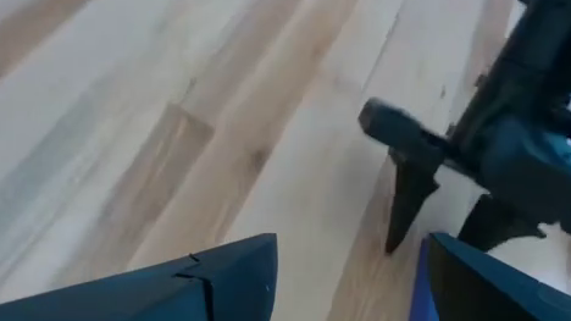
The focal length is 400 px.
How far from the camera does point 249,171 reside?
29.6 centimetres

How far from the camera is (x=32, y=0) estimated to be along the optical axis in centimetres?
30.0

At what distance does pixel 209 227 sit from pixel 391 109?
14.4 centimetres

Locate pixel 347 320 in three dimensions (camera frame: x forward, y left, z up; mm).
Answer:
(270, -44, -113)

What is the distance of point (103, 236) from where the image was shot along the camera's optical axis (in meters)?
0.248

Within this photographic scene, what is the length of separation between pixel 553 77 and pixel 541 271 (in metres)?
0.202

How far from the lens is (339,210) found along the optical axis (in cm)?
30.5

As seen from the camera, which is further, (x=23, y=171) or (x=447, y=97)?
(x=447, y=97)

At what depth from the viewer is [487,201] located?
0.291 metres

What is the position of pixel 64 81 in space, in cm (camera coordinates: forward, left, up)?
(28.2, 14.9, 5.3)

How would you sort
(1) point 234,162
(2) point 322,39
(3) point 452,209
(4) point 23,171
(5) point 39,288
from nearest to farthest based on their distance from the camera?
(5) point 39,288, (4) point 23,171, (1) point 234,162, (3) point 452,209, (2) point 322,39

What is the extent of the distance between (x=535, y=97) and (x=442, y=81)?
0.568ft

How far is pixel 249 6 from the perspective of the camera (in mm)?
363

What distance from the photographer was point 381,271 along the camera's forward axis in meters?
0.294

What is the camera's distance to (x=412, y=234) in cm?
31.7

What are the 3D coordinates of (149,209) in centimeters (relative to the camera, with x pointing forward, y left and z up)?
(26.3, 8.8, -3.2)

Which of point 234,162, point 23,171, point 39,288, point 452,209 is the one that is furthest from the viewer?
point 452,209

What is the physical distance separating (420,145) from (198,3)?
0.222 meters

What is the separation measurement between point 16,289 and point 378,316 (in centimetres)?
22.7

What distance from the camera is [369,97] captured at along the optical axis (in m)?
0.364

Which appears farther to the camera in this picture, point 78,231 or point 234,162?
point 234,162

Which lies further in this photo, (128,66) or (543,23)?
(128,66)

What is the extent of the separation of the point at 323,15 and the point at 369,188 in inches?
7.05
